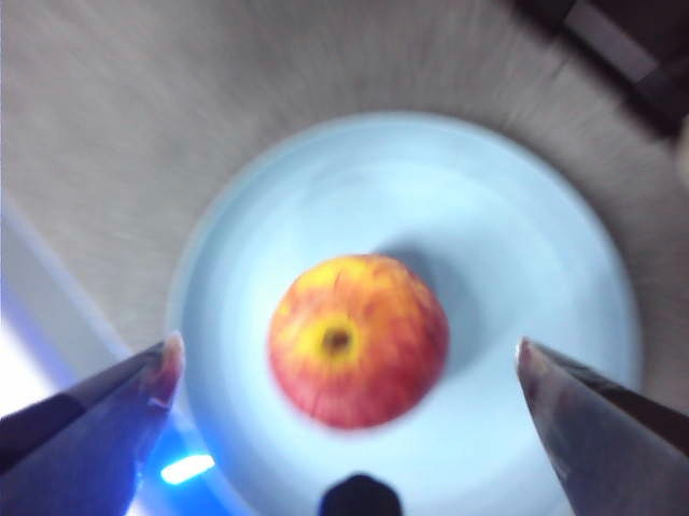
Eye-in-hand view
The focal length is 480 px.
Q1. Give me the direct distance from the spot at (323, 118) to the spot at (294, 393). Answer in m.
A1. about 0.138 m

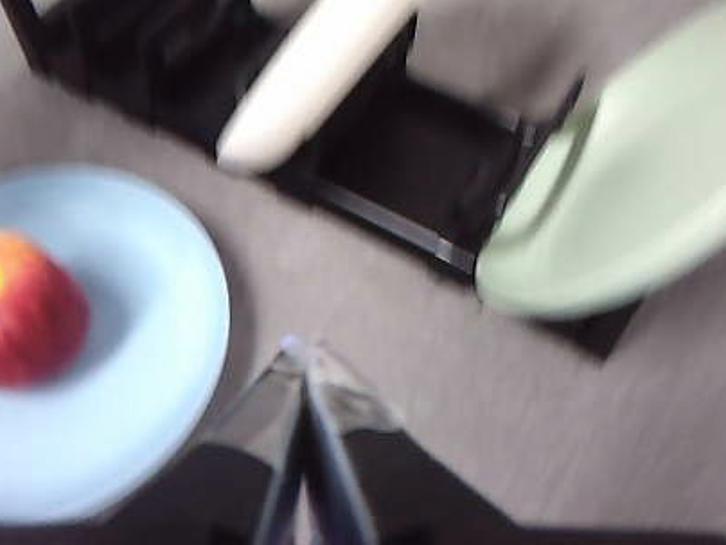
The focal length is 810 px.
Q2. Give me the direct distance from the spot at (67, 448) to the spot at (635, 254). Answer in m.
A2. about 0.271 m

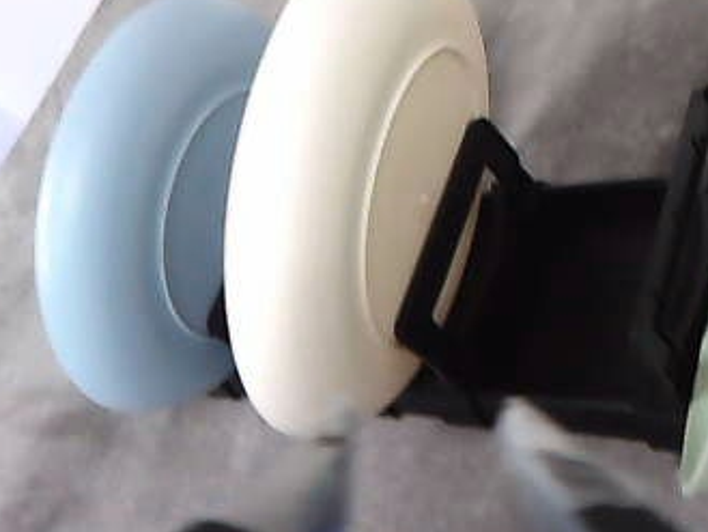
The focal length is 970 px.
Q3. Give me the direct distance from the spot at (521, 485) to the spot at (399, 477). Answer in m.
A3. about 0.328 m

